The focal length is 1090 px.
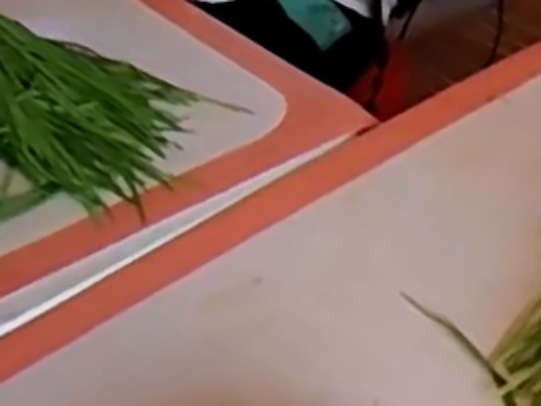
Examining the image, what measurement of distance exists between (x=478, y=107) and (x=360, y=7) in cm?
44.0

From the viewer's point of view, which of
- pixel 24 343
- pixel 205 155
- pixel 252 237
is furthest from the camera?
pixel 205 155

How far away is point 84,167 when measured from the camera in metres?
0.747

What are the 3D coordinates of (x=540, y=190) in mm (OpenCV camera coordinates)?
(174, -8, 723)

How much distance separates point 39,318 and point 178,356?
89 millimetres

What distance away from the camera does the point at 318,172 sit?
745 mm

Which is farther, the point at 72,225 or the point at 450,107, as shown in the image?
the point at 450,107

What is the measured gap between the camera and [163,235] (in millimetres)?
696

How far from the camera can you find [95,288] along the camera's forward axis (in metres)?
0.659

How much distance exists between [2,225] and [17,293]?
71 millimetres

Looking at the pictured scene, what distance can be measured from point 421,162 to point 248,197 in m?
0.120

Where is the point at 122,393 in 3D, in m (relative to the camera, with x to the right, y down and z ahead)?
(-0.083, 0.106, 0.609)

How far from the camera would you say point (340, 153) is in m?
0.763

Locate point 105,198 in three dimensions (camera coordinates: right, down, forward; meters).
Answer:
(-0.110, -0.003, 0.724)

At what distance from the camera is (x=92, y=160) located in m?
0.760

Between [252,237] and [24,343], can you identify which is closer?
[24,343]

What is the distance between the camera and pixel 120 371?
61.7 cm

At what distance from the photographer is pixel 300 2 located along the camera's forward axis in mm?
1190

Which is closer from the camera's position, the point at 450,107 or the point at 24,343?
the point at 24,343

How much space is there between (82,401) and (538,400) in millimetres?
243

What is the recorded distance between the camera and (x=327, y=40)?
3.919 feet

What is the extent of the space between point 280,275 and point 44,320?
144 millimetres

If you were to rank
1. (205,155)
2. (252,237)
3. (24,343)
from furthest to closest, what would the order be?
(205,155) → (252,237) → (24,343)
